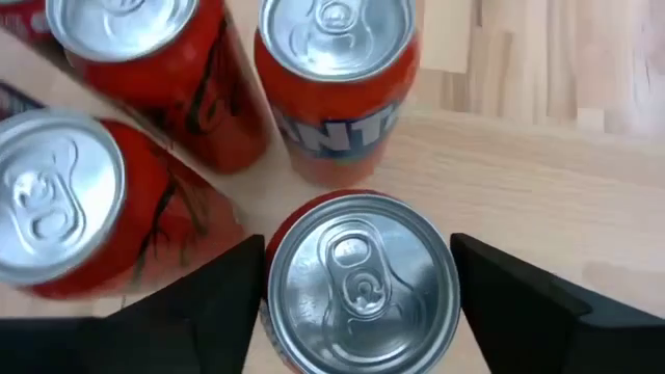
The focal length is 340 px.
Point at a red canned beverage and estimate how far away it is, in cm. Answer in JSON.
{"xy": [116, 221], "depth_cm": 10.1}
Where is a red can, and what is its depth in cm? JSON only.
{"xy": [26, 20], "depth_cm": 18.4}
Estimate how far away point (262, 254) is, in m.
0.098
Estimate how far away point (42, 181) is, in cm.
10.3
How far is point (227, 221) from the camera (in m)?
0.180
